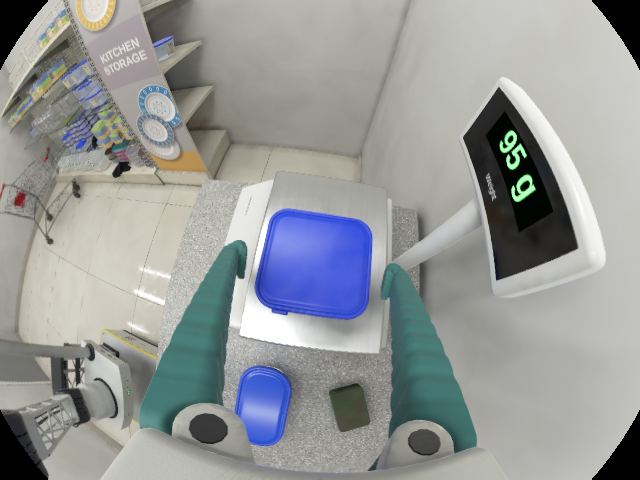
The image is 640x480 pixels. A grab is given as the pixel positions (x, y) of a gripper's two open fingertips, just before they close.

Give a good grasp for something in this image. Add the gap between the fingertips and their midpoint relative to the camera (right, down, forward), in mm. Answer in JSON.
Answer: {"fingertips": [[328, 411], [368, 400]], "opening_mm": 86, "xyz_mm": [58, 339, 352]}

